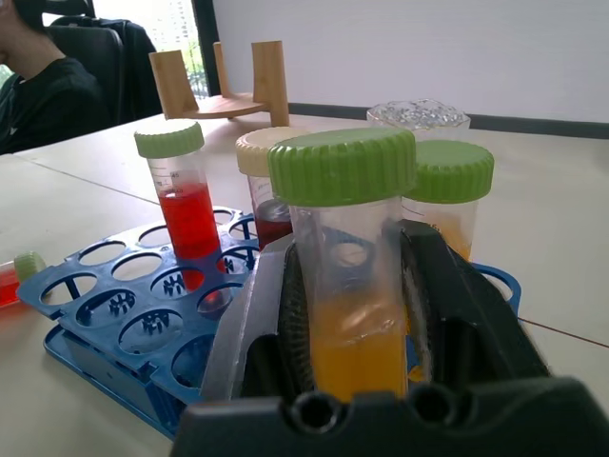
The actual distance between the spot at pixel (57,176) and the spot at pixel (109,20) is close to 77.6 centimetres.
The camera is separated from the spot at pixel (91,353) by 16.7 centimetres.
The spot at pixel (257,49) and the spot at pixel (259,205) sit about 50.4 centimetres from each other.
The estimated depth of the spot at pixel (259,205) from the camera is 17.4 centimetres.
Relative to the camera, the spot at pixel (422,210) sits at a depth of 13.5 centimetres.
From the camera, the spot at pixel (257,49) is more distant than the spot at pixel (345,147) by 52.2 centimetres.
The scene depth at the spot at pixel (57,176) is 50.9 centimetres.
The spot at pixel (109,20) has a depth from the camera of 105.0 centimetres.
